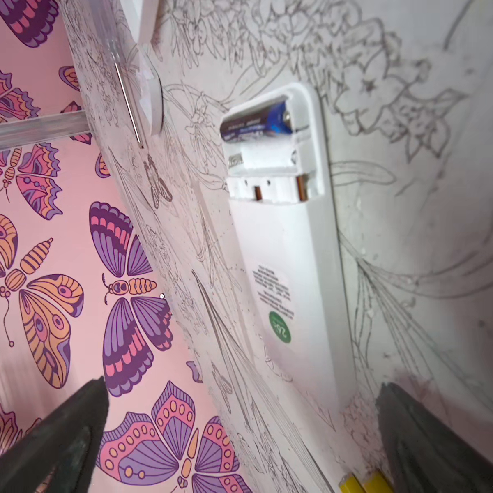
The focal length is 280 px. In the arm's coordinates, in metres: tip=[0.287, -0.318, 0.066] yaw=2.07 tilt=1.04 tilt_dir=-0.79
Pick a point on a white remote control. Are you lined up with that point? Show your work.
White remote control: at (288, 256)
Going straight down, the gripper lands at: (327, 338)
Offset right in the picture ≈ -0.023 m
Offset up in the picture ≈ 0.026 m
Picture right, in the arm's axes = (cos(yaw), sin(yaw)) = (cos(2.07), sin(2.07)) = (-0.479, 0.878)
Picture up, in the arm's axes = (-sin(yaw), cos(yaw)) = (-0.878, -0.479)
Move = offset right * picture right + offset up * picture up = -0.023 * (-0.479, 0.878) + 0.026 * (-0.878, -0.479) = (-0.012, -0.033) m
Target = tip + move = (0.287, -0.318) + (-0.012, -0.033) = (0.275, -0.351) m
Length of the move = sqrt((-0.012)^2 + (-0.033)^2) = 0.035 m
Lined up (within 0.02 m)? 0.035 >= 0.02, so no
